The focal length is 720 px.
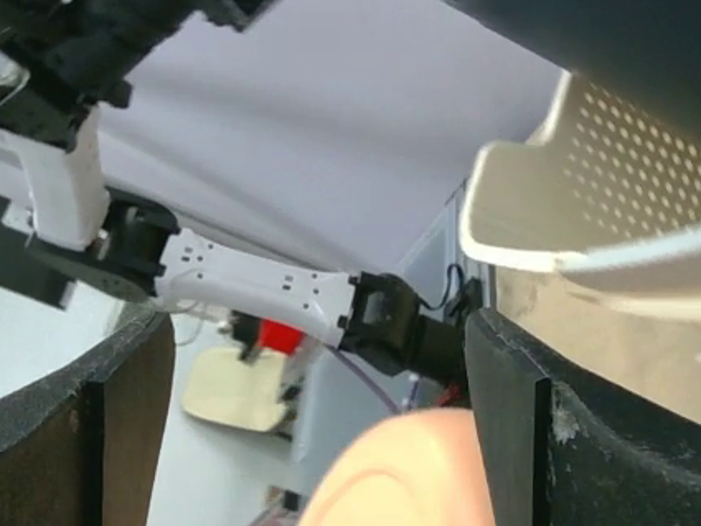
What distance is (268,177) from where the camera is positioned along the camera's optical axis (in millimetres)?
1031

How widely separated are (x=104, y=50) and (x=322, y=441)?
80.1cm

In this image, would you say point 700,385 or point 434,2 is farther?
point 434,2

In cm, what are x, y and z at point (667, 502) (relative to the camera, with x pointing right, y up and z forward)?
(2.8, -2.1, 6.4)

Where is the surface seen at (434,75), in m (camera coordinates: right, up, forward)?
(0.102, 0.231, 0.875)

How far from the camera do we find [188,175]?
104.9 cm

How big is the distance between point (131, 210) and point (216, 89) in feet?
0.951

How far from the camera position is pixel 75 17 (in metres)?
0.428

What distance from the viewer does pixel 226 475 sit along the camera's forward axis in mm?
3052

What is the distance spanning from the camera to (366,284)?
0.727 m

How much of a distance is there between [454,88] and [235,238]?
42.6cm

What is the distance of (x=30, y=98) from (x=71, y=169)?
0.094 metres

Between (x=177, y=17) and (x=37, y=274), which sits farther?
(x=37, y=274)

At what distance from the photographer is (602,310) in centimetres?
59.7

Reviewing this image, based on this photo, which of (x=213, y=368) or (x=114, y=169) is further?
(x=213, y=368)

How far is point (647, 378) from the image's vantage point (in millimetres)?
520

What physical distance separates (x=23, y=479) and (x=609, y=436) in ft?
0.212

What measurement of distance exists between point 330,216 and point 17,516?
39.45 inches

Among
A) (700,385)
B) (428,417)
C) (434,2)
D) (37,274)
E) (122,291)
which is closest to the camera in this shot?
(428,417)

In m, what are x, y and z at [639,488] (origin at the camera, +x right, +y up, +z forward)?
(0.027, -0.022, 0.069)

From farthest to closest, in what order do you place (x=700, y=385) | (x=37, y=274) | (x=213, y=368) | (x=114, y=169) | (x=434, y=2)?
(x=213, y=368), (x=37, y=274), (x=114, y=169), (x=434, y=2), (x=700, y=385)

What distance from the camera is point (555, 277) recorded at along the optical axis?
0.316 metres

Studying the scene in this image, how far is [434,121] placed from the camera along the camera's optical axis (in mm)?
924
